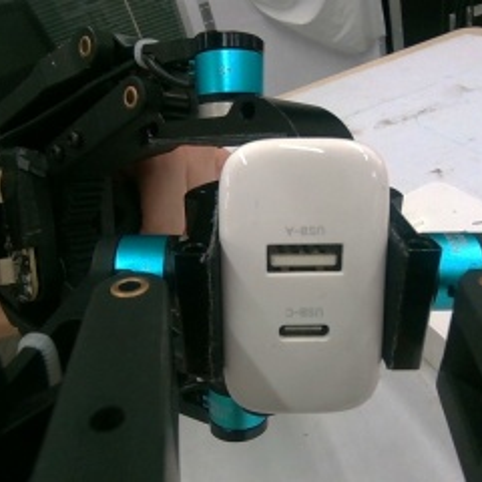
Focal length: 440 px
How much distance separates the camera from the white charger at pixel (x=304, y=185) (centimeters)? 8.2 cm
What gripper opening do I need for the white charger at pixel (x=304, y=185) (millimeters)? 33 mm
